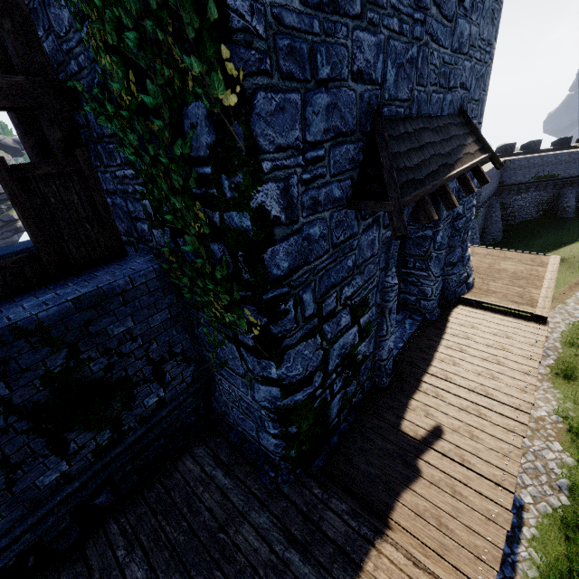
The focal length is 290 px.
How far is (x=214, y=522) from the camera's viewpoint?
15.8 feet

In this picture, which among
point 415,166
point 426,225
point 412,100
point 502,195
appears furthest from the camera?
point 502,195

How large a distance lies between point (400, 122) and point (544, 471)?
41.4ft

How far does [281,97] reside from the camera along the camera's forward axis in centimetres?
293

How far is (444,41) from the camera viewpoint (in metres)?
5.45

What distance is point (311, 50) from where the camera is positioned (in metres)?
3.07

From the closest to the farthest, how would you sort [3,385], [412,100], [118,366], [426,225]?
[3,385] < [118,366] < [412,100] < [426,225]

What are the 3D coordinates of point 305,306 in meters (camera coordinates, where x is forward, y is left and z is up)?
(4.12, -0.23, -0.24)

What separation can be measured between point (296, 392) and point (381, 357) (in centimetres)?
299

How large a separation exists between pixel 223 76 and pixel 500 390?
26.0 feet

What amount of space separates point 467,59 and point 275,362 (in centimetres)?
793

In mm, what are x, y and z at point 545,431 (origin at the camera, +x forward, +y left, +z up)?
(11211, -9897, -5483)

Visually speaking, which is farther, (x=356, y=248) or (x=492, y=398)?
(x=492, y=398)

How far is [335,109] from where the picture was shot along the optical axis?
11.8ft

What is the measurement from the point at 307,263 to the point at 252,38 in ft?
7.79

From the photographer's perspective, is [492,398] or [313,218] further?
[492,398]

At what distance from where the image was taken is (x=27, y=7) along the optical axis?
154 inches

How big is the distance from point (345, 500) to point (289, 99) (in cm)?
587

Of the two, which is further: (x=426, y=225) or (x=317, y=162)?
(x=426, y=225)

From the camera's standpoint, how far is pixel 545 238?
95.7ft

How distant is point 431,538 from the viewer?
439 cm

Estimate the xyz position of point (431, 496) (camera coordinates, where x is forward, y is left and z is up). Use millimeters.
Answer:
(4891, -2392, -3492)

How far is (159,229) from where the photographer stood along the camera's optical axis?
4516mm
